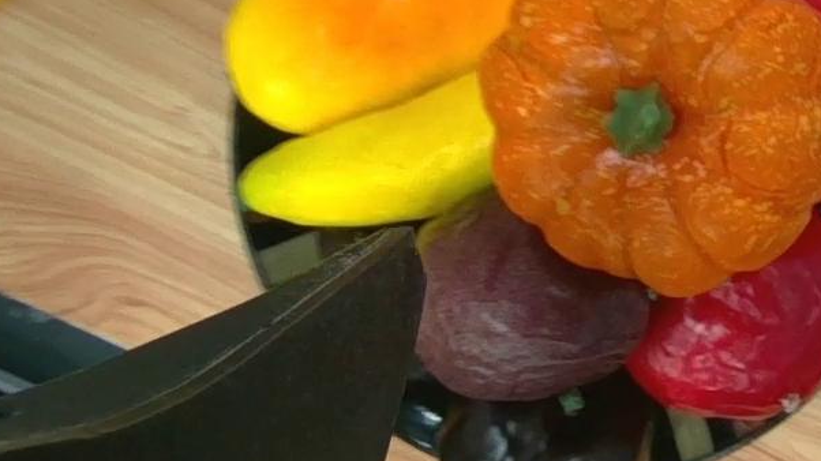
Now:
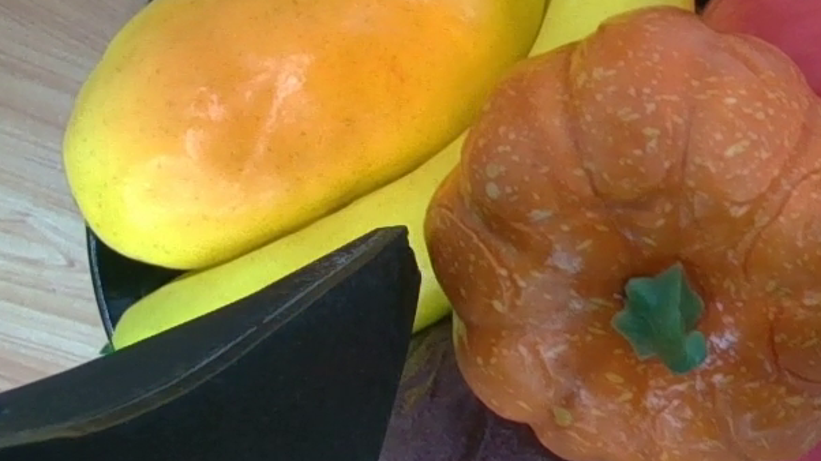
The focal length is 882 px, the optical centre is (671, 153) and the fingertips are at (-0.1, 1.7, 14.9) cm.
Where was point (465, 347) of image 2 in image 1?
[497, 151]
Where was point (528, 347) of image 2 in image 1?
[541, 145]
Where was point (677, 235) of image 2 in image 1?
[656, 58]
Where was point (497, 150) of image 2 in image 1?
out of view
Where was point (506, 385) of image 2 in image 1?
[523, 177]
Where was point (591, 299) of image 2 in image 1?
[589, 108]
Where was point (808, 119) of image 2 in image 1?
out of view
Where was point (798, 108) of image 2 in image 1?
out of view
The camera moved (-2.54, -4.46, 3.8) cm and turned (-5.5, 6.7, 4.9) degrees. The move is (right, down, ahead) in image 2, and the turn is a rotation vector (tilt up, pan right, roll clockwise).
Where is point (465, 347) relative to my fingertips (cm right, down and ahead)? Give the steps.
Same point in image 1: (497, 151)
Lens distortion: small
Corrected for the turn = (497, 151) rotated by (5.5, -6.7, -4.9) degrees = (383, 85)
Disparity in y = 85 - 347 = -262 px
Pixels from centre = 85 - 153 = -68 px
Depth = (focal length * move down - pixels from centre * move ahead) / disparity = (882 * (-4.46) - (-68) * 3.8) / (-262) = (-3933.72 - (-258.4)) / (-262) = -3675.32 / (-262) = 14.0 cm
Right of the camera = (x - centre x) * depth / focal length = (465 - 671) * 14.0 / 882 = -3.3 cm
Down from the camera = (y - centre y) * depth / focal length = (347 - 153) * 14.0 / 882 = 3.1 cm
Offset = (right, down, depth) - fingertips = (-3.3, 3.1, 14.0) - (-0.1, 1.7, 14.9) = (-3.2, 1.4, -0.9) cm
Would closing now pinch that exact spot? maybe
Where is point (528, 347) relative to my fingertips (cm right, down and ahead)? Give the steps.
Same point in image 1: (541, 145)
Lens distortion: small
Corrected for the turn = (541, 145) rotated by (5.5, -6.7, -4.9) degrees = (428, 75)
Disparity in y = 75 - 347 = -272 px
Pixels from centre = 75 - 153 = -78 px
Depth = (focal length * move down - pixels from centre * move ahead) / disparity = (882 * (-4.46) - (-78) * 3.8) / (-272) = (-3933.72 - (-296.4)) / (-272) = -3637.32 / (-272) = 13.4 cm
Right of the camera = (x - centre x) * depth / focal length = (528 - 671) * 13.4 / 882 = -2.2 cm
Down from the camera = (y - centre y) * depth / focal length = (347 - 153) * 13.4 / 882 = 2.9 cm
Offset = (right, down, depth) - fingertips = (-2.2, 2.9, 13.4) - (-0.1, 1.7, 14.9) = (-2.1, 1.2, -1.5) cm
Would closing now pinch that exact spot? maybe
